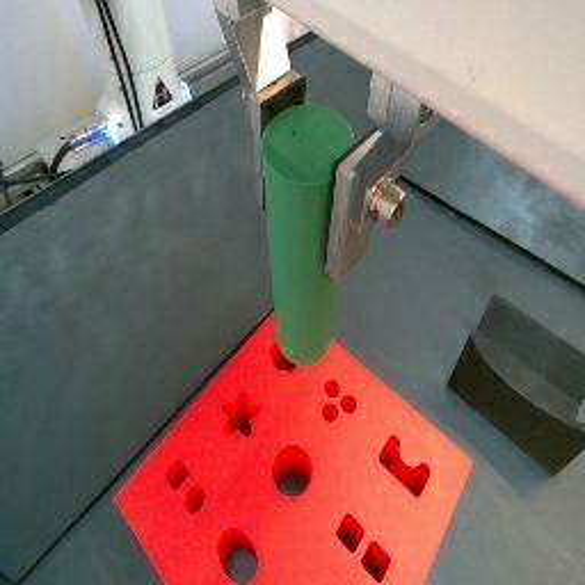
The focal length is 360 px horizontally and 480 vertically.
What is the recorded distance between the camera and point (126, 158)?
1.254 feet

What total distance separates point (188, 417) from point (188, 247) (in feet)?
0.479

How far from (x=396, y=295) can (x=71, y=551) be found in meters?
0.426

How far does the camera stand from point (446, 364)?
0.431 metres

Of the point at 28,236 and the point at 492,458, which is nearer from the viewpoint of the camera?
the point at 28,236

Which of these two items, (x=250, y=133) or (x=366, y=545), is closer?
(x=366, y=545)

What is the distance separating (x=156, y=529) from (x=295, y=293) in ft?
0.776

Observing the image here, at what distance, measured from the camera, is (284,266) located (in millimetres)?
147

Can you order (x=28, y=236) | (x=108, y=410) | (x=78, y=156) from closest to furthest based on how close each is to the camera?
(x=28, y=236)
(x=108, y=410)
(x=78, y=156)

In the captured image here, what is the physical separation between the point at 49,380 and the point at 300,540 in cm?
25.8

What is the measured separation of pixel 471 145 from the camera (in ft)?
1.818

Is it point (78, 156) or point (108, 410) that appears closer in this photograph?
point (108, 410)

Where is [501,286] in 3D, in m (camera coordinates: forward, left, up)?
(0.490, -0.298, 0.009)

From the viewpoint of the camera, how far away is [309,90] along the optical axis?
0.510 m

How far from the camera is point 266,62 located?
5.05 inches

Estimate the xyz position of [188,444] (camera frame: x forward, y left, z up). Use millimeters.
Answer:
(337, 92, -106)

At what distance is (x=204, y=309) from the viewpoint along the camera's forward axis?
0.422 meters

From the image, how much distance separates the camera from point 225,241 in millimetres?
437

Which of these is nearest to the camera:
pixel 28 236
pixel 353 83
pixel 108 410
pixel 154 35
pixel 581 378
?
pixel 28 236

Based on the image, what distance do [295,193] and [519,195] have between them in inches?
20.88

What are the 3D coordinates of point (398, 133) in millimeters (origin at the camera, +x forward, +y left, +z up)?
(109, -35, 37)

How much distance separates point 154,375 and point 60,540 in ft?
0.467

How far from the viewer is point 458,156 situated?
563 mm
